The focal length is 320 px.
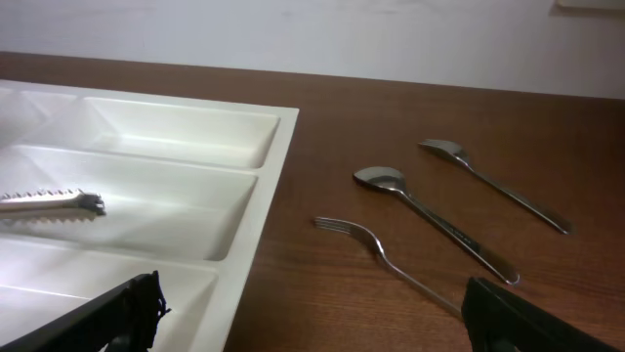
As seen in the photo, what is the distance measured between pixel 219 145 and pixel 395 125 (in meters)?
0.250

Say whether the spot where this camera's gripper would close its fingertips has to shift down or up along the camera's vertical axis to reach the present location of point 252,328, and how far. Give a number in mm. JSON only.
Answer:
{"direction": "down", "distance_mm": 79}

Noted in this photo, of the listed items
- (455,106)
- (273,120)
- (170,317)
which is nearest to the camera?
(170,317)

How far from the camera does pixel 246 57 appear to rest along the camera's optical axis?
1.911 ft

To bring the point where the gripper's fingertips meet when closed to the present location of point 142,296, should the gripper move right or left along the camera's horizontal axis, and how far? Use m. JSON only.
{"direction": "left", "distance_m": 0.045}

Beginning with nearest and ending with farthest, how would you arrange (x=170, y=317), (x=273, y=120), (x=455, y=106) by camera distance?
(x=170, y=317), (x=273, y=120), (x=455, y=106)

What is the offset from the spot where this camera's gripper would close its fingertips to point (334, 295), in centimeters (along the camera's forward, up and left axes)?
(16.1, -6.3, -2.0)

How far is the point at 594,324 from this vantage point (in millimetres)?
244

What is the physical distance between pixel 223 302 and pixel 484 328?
15.5 cm

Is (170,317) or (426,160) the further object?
(426,160)

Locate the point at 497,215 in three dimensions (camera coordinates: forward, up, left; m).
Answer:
(0.330, -0.043, -0.197)

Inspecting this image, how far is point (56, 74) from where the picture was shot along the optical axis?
55.1 centimetres

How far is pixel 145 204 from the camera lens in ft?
1.055

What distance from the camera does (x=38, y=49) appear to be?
1.976 feet

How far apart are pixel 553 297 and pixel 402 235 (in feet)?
0.422

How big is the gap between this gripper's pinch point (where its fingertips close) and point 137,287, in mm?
47

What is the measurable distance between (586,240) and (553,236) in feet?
0.100

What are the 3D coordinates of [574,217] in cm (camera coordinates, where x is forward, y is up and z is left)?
(33.1, -4.5, -28.0)

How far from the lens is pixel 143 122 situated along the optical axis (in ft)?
1.271

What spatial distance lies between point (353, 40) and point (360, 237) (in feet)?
1.260

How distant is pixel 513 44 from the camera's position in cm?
52.9

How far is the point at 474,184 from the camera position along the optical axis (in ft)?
1.206

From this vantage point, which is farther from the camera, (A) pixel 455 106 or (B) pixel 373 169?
(A) pixel 455 106

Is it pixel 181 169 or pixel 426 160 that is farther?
pixel 426 160

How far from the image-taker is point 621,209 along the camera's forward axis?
1.125 feet

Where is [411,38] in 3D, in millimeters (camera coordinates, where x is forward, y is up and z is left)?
(539, 233, -174)

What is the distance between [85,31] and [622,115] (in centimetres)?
94.0
